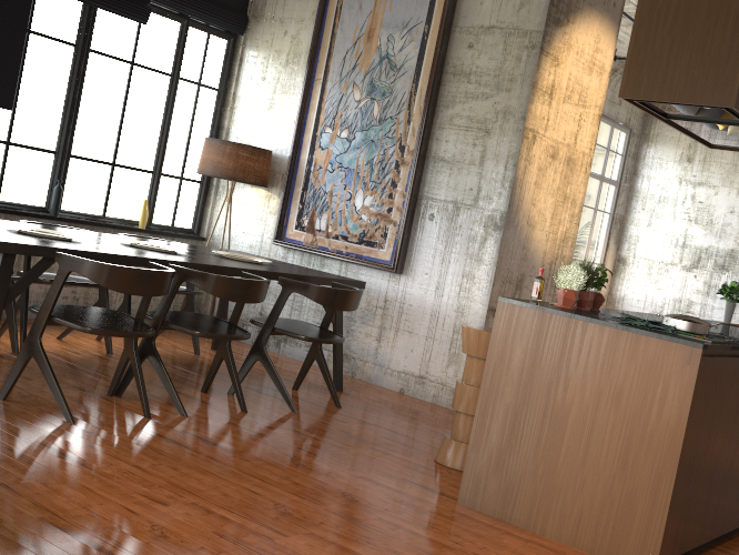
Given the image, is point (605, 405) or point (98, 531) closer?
point (98, 531)

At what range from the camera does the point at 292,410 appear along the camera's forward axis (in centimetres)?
757

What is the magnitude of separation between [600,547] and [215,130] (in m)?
7.08

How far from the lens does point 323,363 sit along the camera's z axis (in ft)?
27.0

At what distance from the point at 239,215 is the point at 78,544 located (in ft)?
22.7

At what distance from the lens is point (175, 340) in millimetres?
9888

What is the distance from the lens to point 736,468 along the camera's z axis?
600 cm

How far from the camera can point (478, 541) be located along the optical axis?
5219 millimetres

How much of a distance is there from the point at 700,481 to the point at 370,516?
1.86 meters

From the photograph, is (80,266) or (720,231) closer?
(80,266)

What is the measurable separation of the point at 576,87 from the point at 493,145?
45.8 inches

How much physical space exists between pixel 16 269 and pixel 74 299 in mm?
743

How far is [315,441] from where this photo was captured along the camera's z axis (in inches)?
266

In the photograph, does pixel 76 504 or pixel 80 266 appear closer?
pixel 76 504

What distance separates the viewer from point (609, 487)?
5.31 metres

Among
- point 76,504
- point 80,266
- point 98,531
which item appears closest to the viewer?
point 98,531

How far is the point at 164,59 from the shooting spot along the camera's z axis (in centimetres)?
1027

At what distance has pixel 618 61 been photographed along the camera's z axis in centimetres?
1774

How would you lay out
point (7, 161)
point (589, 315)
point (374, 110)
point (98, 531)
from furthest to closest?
point (374, 110) → point (7, 161) → point (589, 315) → point (98, 531)

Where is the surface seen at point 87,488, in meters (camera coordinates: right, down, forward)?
(-1.38, 1.03, 4.86)

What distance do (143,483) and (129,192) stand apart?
5.64 meters

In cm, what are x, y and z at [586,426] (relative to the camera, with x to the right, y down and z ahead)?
(120, 83, 542)

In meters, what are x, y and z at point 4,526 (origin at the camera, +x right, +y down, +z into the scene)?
(-1.52, 1.04, 4.18)
